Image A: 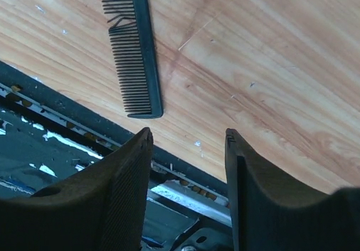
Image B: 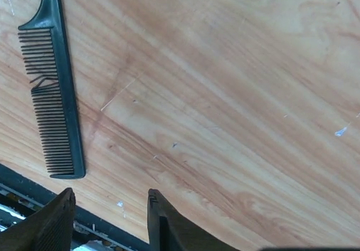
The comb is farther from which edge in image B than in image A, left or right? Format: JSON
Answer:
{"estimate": "right"}
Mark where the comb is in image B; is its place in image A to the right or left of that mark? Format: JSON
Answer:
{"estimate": "right"}
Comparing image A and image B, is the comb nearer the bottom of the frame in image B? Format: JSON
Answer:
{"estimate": "yes"}
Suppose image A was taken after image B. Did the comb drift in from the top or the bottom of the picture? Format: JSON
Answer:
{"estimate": "the bottom"}
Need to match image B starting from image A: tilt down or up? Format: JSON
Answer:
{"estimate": "up"}
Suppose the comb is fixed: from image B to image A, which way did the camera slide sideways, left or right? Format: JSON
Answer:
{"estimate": "left"}
